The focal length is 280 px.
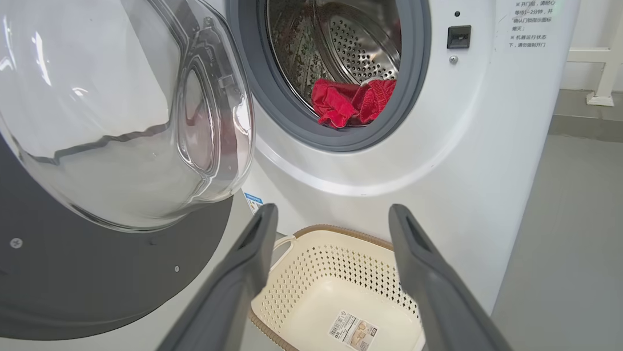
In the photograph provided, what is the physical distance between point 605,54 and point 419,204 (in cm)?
98.8

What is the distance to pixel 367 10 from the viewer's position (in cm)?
67.9

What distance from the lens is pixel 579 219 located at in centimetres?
61.0

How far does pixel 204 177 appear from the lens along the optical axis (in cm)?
32.3

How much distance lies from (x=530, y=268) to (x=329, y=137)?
19.52 inches

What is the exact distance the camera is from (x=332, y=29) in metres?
0.775

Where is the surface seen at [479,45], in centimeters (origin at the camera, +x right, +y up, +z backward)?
(16.9, 13.1, -27.8)

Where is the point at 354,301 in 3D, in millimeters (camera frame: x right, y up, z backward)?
(89, -261, -561)

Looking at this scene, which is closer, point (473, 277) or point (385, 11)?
point (473, 277)

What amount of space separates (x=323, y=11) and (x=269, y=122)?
0.399 meters

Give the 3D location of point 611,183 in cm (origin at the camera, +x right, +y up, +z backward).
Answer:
(79.9, -2.0, -68.3)

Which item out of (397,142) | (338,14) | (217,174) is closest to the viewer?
(217,174)

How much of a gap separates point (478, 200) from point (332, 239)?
29.3 centimetres

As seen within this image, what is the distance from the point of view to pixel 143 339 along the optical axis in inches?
23.40

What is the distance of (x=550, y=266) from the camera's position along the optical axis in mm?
535

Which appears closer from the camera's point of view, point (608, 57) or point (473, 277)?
point (473, 277)

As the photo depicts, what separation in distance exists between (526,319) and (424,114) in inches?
16.81

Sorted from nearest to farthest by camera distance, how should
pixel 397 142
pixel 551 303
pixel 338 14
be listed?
1. pixel 397 142
2. pixel 551 303
3. pixel 338 14

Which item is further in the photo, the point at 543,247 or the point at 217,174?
the point at 543,247

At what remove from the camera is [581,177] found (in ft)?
2.377

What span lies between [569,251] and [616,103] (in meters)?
0.704

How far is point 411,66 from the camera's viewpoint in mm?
329

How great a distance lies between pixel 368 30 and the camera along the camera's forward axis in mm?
706
